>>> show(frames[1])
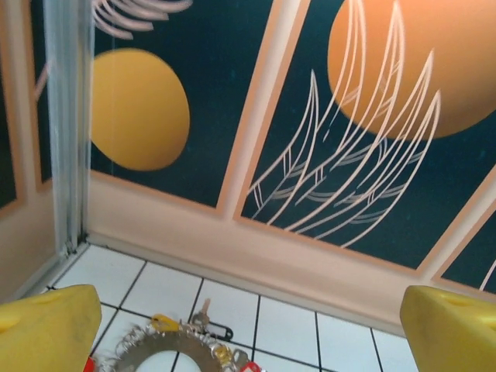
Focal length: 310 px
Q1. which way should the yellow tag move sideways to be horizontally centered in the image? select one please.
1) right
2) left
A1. 1

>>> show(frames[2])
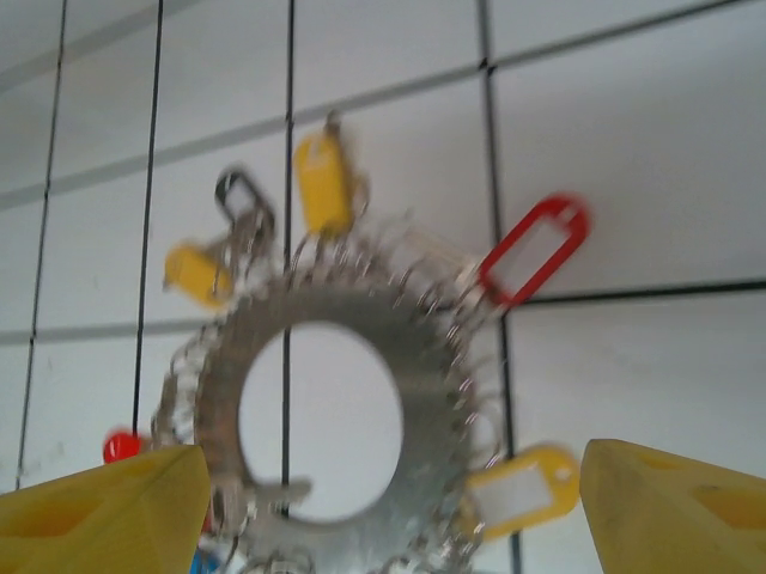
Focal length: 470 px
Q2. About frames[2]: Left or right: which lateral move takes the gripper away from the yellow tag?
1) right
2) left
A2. 1

